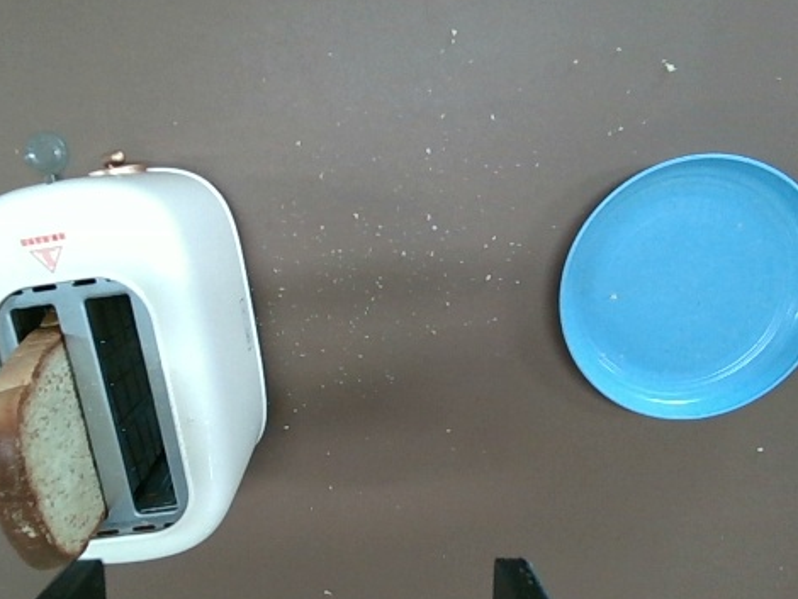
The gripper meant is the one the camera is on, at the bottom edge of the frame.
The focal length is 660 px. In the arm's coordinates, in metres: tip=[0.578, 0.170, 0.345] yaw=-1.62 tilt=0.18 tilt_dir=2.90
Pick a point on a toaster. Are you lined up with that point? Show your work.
Toaster: at (202, 301)
Spot straight below the gripper: (345, 284)
Offset right in the image ≈ -0.073 m
Offset up in the image ≈ 0.021 m (measured in the arm's xy plane; from this camera angle, the point appears below the landing spot)
Image right, in the arm's axes = (cos(yaw), sin(yaw)) = (cos(-1.62), sin(-1.62)) = (-0.049, -0.999)
Image up, in the arm's axes = (-sin(yaw), cos(yaw)) = (0.999, -0.049)
Move = offset right · image right + offset up · image up = -0.073 · (-0.049, -0.999) + 0.021 · (0.999, -0.049) = (0.025, 0.072) m
Target = tip + move = (0.578, 0.170) + (0.025, 0.072) = (0.603, 0.242) m
Distance to move = √(0.025² + 0.072²) = 0.076 m
Lined up (within 0.02 m)? 0.076 ≥ 0.02, so no
